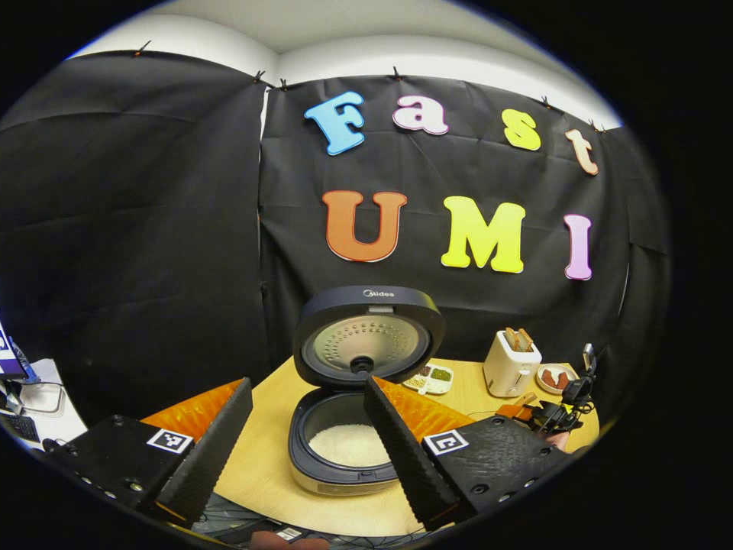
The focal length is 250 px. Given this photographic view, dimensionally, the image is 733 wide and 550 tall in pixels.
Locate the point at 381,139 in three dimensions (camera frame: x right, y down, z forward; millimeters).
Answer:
(88, -612, 840)

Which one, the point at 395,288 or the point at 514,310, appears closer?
the point at 395,288

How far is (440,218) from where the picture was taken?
858 millimetres

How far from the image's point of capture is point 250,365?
0.949 m

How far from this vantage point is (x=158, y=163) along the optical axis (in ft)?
1.534

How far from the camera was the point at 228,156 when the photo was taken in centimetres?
72.6

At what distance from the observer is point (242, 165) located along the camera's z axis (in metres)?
0.796

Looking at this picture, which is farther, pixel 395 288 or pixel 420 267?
pixel 420 267

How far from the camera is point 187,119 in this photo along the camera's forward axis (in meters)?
0.503

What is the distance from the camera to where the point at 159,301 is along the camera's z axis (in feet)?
1.812

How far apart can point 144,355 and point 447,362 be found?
101.8cm

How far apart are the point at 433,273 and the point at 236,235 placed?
0.768 meters

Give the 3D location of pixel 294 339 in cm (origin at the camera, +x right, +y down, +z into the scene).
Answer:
(-10.1, 10.6, 32.6)

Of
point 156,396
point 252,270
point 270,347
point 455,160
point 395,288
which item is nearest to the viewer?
point 395,288

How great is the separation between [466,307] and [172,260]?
1.052m

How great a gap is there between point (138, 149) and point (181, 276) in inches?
20.33

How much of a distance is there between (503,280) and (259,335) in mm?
1070

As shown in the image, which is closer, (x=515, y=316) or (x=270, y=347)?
(x=515, y=316)

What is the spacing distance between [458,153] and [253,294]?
1.076 metres

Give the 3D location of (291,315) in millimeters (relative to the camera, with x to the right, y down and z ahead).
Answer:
(-326, 202, 1017)

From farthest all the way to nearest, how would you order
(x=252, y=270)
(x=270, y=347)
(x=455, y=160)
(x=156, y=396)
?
(x=270, y=347), (x=252, y=270), (x=455, y=160), (x=156, y=396)

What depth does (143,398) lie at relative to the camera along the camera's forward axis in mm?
452

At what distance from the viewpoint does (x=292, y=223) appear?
0.941 m
